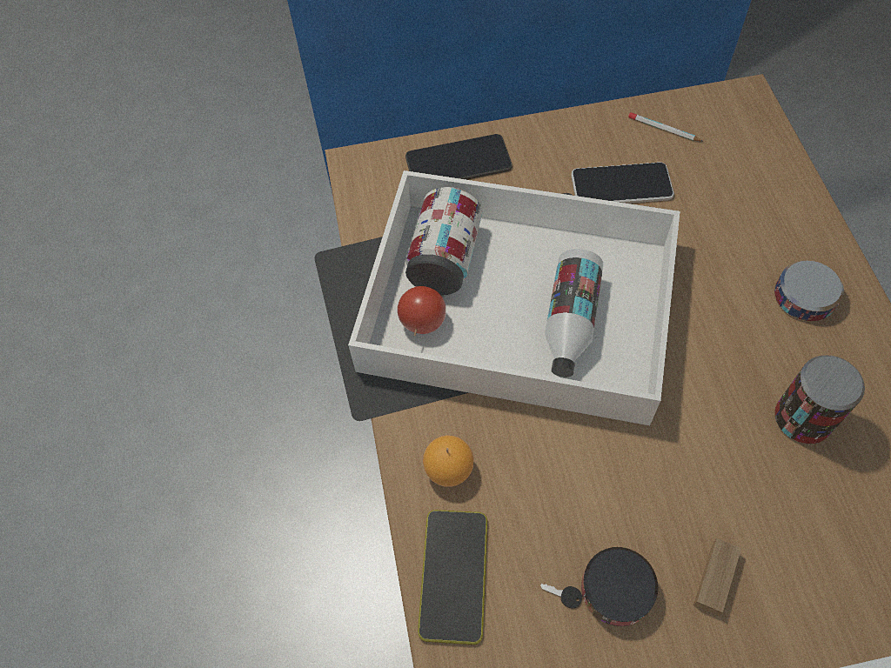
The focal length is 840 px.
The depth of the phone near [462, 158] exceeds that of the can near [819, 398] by 13.3 inches.
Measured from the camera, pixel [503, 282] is 47.7 inches away.
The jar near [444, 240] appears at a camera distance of 45.1 inches.
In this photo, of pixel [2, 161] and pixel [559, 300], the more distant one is pixel [2, 161].
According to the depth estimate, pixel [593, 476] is 41.9 inches from the camera.
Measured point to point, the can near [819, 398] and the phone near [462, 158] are 25.2 inches apart.
